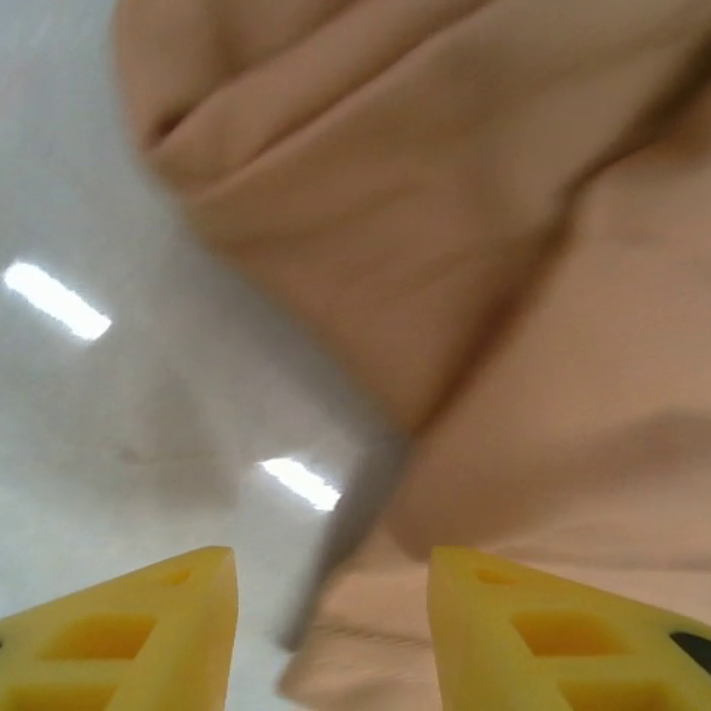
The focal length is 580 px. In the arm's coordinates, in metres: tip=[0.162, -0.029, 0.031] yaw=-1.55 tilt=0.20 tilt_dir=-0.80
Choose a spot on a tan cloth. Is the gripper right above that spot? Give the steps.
Tan cloth: at (573, 296)
Going straight down, the gripper lands at: (318, 517)
Offset right in the picture ≈ 0.044 m
Offset up in the picture ≈ 0.041 m
Picture right, in the arm's axes = (cos(yaw), sin(yaw)) = (cos(-1.55), sin(-1.55)) = (0.021, -1.000)
Picture up, in the arm's axes = (-sin(yaw), cos(yaw)) = (1.000, 0.021)
Move = offset right × picture right + offset up × picture up = 0.044 × (0.021, -1.000) + 0.041 × (1.000, 0.021) = (0.042, -0.043) m
Goal = tip + move = (0.162, -0.029) + (0.042, -0.043) = (0.204, -0.072) m
Distance to move = √(0.042² + (-0.043)²) = 0.060 m
Lined up (within 0.02 m)? 0.060 ≥ 0.02, so no
